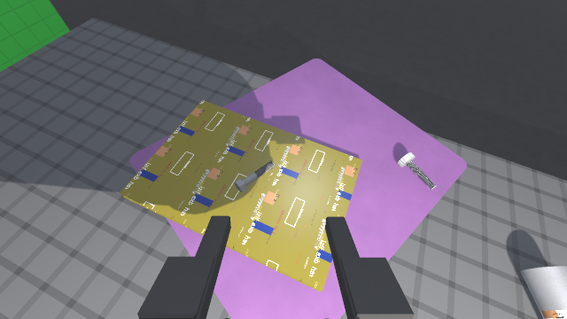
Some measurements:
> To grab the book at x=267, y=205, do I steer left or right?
left
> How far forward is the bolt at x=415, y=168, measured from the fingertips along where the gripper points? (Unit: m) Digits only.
0.128
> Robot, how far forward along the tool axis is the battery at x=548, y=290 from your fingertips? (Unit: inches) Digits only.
0.8
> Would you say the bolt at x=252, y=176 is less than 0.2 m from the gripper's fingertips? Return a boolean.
True
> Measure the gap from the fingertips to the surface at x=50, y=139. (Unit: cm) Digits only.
30.6
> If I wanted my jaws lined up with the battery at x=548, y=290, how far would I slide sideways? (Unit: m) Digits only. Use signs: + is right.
+0.226
